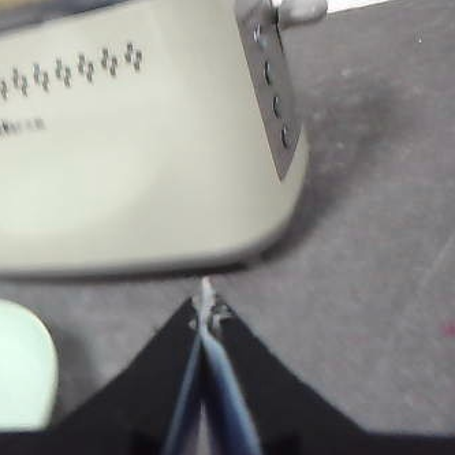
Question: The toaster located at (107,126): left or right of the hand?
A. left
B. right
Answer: A

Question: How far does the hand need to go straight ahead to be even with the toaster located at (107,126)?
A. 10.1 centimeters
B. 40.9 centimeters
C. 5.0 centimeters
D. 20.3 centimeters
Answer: D

